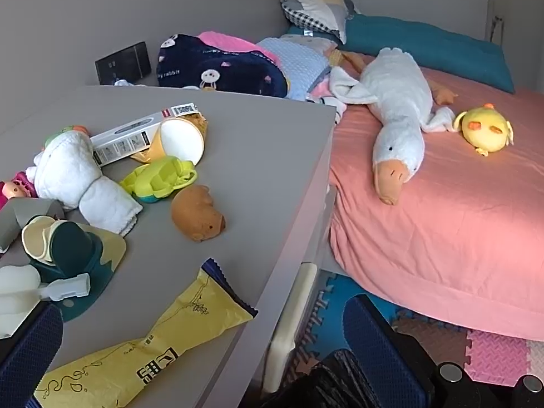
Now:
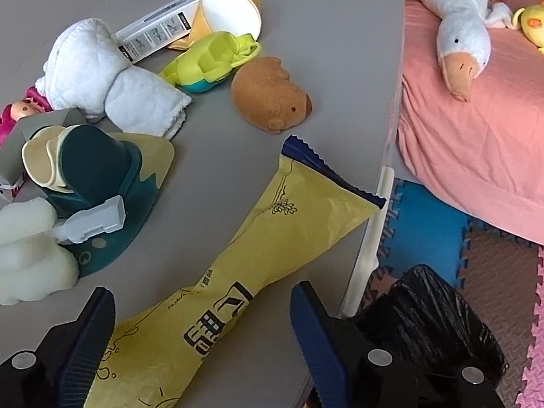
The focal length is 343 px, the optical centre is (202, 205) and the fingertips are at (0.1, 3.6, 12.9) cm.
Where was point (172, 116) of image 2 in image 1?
[127, 220]
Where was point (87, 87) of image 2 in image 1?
[68, 188]
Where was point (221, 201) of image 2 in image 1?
[154, 286]
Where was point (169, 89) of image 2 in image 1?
[127, 198]
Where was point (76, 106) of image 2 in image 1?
[57, 199]
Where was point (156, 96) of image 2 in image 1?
[117, 203]
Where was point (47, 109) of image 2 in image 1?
[33, 194]
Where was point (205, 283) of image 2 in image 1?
[147, 342]
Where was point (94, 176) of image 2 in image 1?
[70, 257]
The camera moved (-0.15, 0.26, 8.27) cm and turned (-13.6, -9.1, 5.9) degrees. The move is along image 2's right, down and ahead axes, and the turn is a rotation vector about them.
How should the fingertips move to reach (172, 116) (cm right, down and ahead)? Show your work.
Same point in image 1: (127, 220)
Lens distortion: too large to triangulate
Depth ≈ 20.3 cm
Right of the camera = (x − centre x) × depth / focal length = (172 − 202) × 20.3 / 343 = -1.8 cm
Down from the camera = (y − centre y) × depth / focal length = (116 − 205) × 20.3 / 343 = -5.3 cm
From the fingertips = (right, down, depth) − fingertips = (-1.8, -5.3, 20.3) − (0.1, 3.6, 12.9) = (-1.9, -8.9, 7.4) cm
Between the fingers? no
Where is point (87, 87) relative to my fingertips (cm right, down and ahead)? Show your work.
Same point in image 1: (68, 188)
Lens distortion: large, but it has little effect on this depth
Without the rotation = (68, 188) rotated by (13.6, 9.1, -5.9) degrees = (119, 118)
Shift in x = 119 − 87 = 32 px
Pixels from centre = 119 − 202 = -83 px
Depth = (focal length × move right − pixels from centre × move ahead) / shift = (343 × (-0.15) − (-83) × 8.27) / 32 = (-51.45 − (-686.41)) / 32 = 634.96 / 32 = 19.8 cm
Right of the camera ≈ -7.2 cm
Down from the camera ≈ -7.4 cm
From the fingertips = (right, down, depth) − fingertips = (-7.2, -7.4, 19.8) − (0.1, 3.6, 12.9) = (-7.3, -11.0, 6.9) cm
Between the fingers? no
